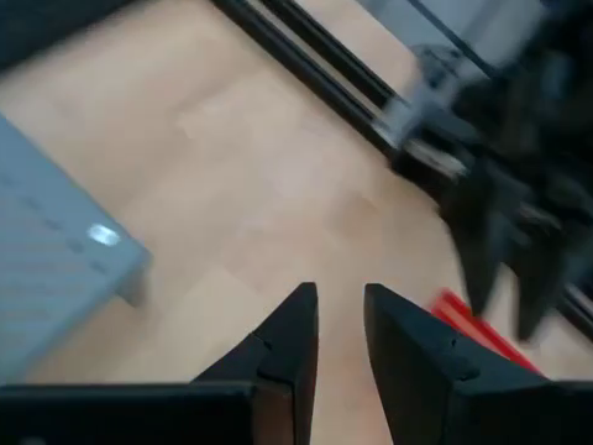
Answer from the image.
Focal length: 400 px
**Question:** Is the surface at x=246, y=145 nearer the camera than the surface at x=391, y=377, or is it the reverse?
**Answer:** the surface at x=391, y=377

**Question:** Does the surface at x=161, y=31 appear deeper in the image than the surface at x=323, y=335? True or false?
**Answer:** true

**Question:** What's the distance from my viewpoint to the surface at x=398, y=132?
**Answer:** 46.7cm

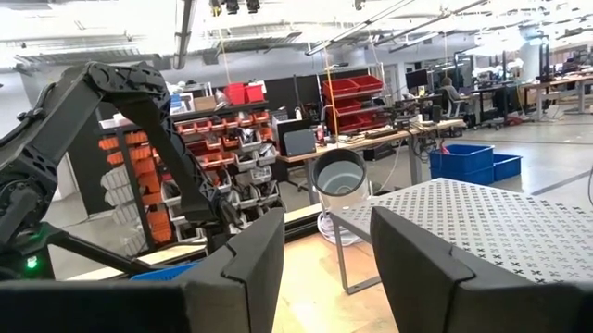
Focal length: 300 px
**Question:** Is the surface at x=309, y=254 nearer the camera than the surface at x=474, y=154, or is it the reverse?
**Answer:** the surface at x=309, y=254

**Question:** Does the surface at x=131, y=213 appear deeper in the image than the surface at x=421, y=203? True or false?
**Answer:** true

**Question:** What's the distance from my viewpoint to the surface at x=6, y=213?
**Answer:** 25.6cm

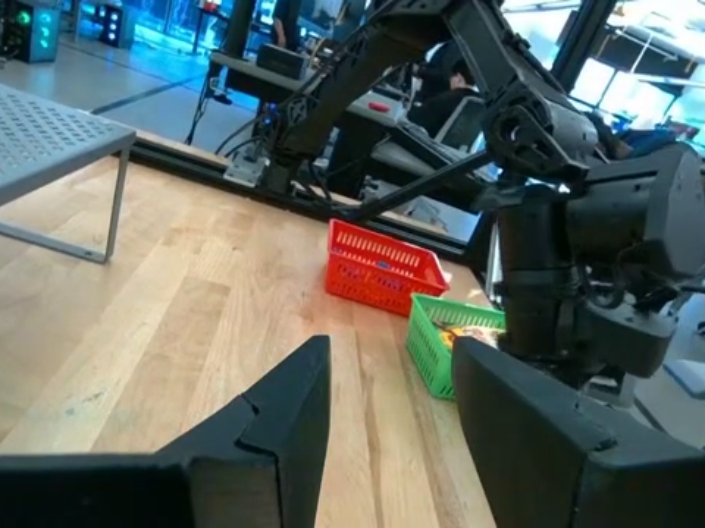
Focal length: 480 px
**Question:** Is the surface at x=94, y=33 nearer the camera than the surface at x=243, y=418, or is it the reverse?
**Answer:** the surface at x=243, y=418

**Question:** Does the surface at x=454, y=327 appear deeper in the image than the surface at x=573, y=492? True or false?
**Answer:** true

**Question:** What's the distance from my viewpoint to the surface at x=129, y=295?
**Answer:** 43.3cm

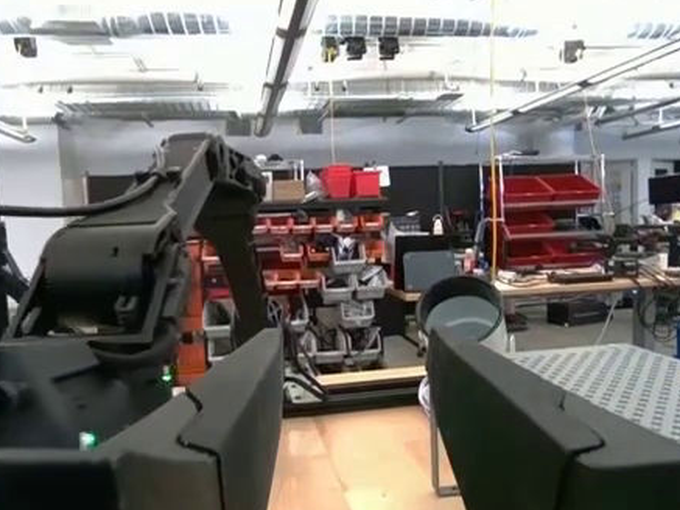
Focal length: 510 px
**Question:** Is the surface at x=133, y=11 nearer the camera than the surface at x=503, y=86, or is it the reverse?
**Answer:** the surface at x=133, y=11

**Question:** Does the surface at x=669, y=428 appear deeper in the image than the surface at x=100, y=164? True or false?
**Answer:** false

**Question:** What's the distance from my viewpoint to the surface at x=469, y=174?
**Answer:** 503.1cm

